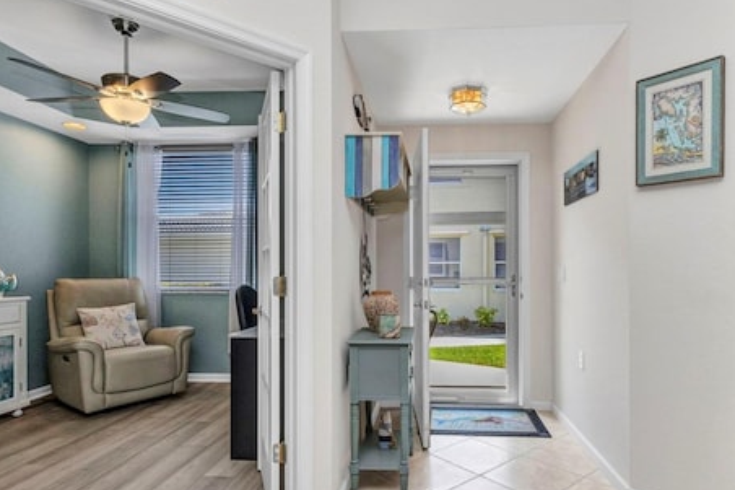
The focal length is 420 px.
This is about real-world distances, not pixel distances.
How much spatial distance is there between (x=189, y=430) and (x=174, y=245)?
6.89ft

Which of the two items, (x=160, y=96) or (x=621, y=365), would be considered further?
(x=160, y=96)

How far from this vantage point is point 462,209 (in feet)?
12.1

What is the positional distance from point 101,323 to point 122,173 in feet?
5.05

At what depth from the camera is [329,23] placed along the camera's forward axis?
194cm

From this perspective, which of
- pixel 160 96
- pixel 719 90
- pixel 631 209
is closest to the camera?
pixel 719 90

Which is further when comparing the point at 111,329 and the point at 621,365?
the point at 111,329

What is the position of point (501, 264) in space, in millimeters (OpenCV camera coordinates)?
(1190, 177, 3583)

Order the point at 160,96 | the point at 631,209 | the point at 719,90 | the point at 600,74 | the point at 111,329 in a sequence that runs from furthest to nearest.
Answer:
the point at 111,329
the point at 160,96
the point at 600,74
the point at 631,209
the point at 719,90

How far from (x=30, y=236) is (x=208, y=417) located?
2373 mm

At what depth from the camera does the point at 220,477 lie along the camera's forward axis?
7.72ft

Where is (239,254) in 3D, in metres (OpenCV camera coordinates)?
(-1.23, 0.11, 4.37)

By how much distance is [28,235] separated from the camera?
412 centimetres

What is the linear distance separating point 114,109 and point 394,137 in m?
2.07

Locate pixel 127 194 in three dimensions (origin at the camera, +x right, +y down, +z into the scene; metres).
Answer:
(-2.32, -0.47, 4.51)

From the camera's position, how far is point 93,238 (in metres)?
4.68

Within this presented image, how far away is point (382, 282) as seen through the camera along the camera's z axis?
366 cm

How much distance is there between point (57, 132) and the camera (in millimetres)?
4409

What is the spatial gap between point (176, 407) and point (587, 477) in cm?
312

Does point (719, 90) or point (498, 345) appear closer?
point (719, 90)

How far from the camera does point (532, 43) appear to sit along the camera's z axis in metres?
2.21

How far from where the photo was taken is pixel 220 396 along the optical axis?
3903 mm

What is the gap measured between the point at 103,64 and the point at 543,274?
3.80 metres
